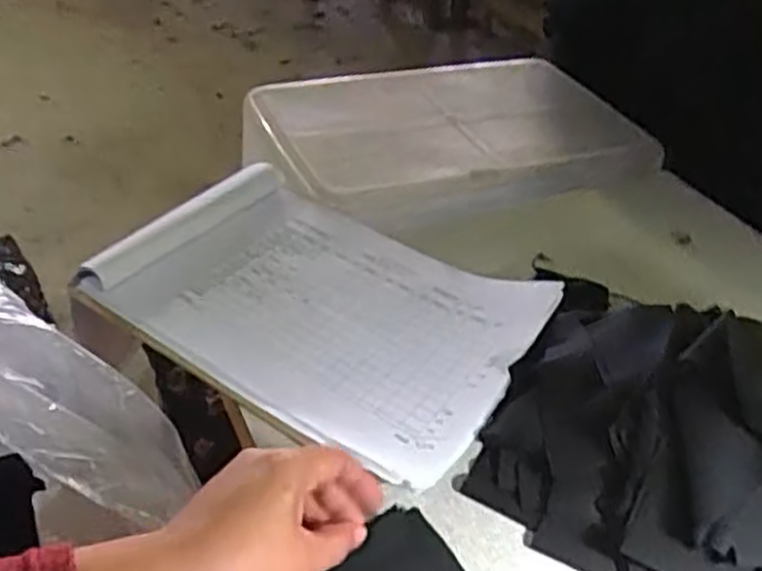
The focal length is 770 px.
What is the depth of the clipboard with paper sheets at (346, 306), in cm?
61.7
